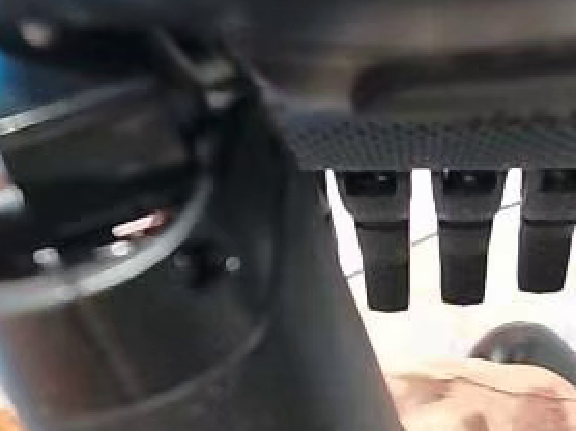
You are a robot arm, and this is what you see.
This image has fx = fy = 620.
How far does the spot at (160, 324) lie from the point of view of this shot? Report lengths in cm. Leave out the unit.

5.9

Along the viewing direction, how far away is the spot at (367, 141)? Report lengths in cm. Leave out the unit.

7.3

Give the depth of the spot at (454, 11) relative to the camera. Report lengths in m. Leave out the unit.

0.054

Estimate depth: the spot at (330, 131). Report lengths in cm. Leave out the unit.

7.1

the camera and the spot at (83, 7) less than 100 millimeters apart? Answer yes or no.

Yes

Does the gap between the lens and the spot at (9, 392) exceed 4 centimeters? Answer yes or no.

Yes

